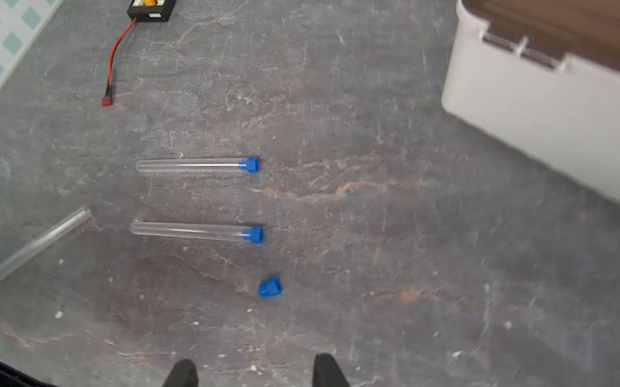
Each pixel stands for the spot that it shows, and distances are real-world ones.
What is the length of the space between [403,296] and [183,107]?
0.34 metres

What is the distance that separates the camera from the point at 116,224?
406 mm

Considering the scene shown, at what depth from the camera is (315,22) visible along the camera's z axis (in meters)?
0.48

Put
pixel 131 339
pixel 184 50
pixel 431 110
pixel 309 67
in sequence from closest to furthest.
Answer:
pixel 131 339 < pixel 431 110 < pixel 309 67 < pixel 184 50

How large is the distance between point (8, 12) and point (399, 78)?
27.60 inches

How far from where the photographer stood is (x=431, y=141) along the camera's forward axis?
0.40 meters

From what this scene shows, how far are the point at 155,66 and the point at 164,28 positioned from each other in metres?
0.07

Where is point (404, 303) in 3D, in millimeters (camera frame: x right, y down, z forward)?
(82, 92, 345)

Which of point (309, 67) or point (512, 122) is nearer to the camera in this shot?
point (512, 122)

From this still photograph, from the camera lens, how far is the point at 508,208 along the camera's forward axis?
1.204ft

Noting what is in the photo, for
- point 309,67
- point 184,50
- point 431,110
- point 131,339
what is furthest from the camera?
point 184,50

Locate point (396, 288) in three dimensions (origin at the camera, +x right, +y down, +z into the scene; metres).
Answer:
(0.076, 0.082, 0.350)

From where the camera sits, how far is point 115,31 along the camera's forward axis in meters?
0.53

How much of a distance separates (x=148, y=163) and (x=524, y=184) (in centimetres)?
40.6

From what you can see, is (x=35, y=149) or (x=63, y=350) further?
(x=35, y=149)

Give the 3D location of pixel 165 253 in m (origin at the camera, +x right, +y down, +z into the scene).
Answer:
(-0.166, 0.063, 0.385)

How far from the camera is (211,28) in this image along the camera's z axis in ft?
1.65

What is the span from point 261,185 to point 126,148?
7.92 inches

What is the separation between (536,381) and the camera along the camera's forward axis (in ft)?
1.04

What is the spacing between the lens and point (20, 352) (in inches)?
14.24

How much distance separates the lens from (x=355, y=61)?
0.45 meters

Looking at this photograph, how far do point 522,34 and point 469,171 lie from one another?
13.9 centimetres
